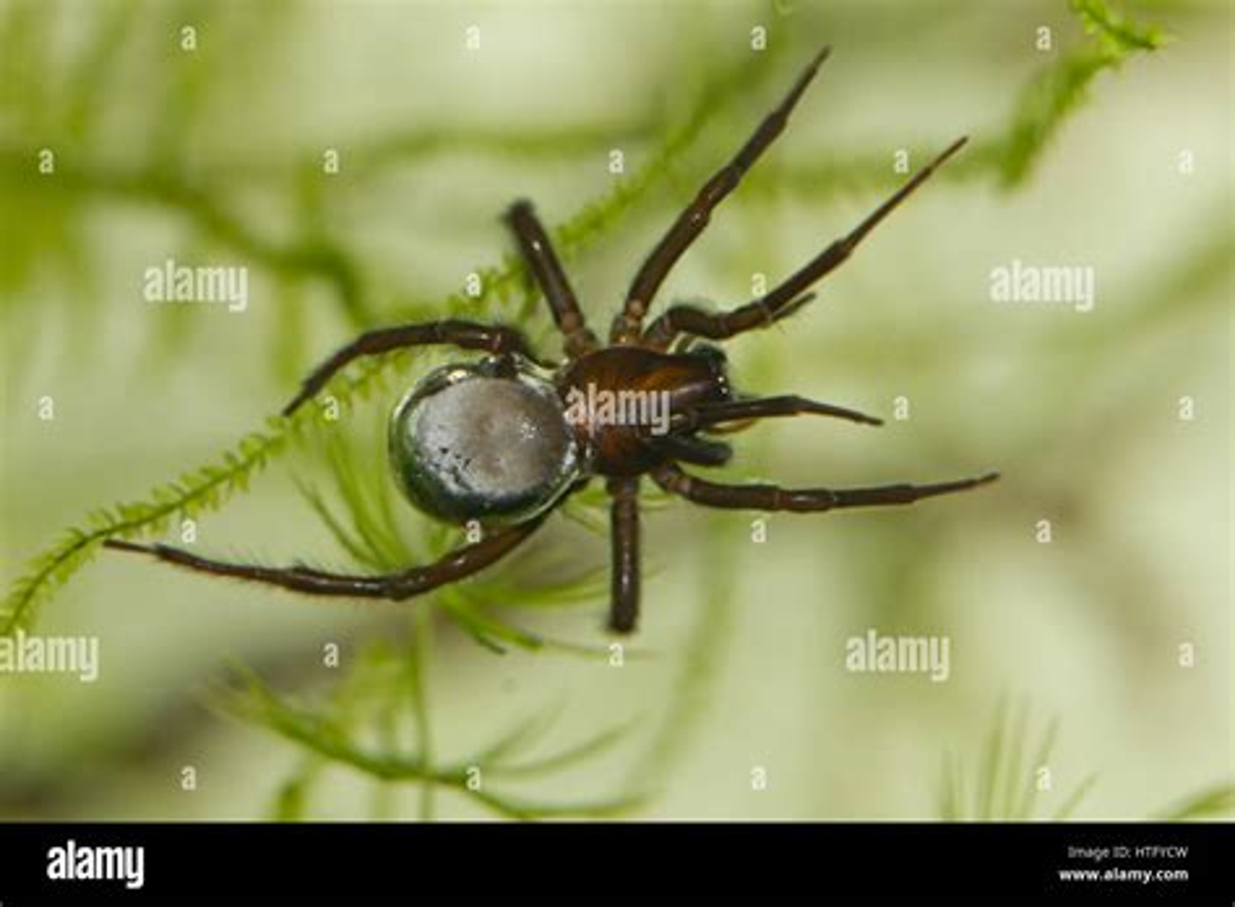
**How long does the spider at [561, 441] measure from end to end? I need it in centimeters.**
4.1

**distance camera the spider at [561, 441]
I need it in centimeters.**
9.8

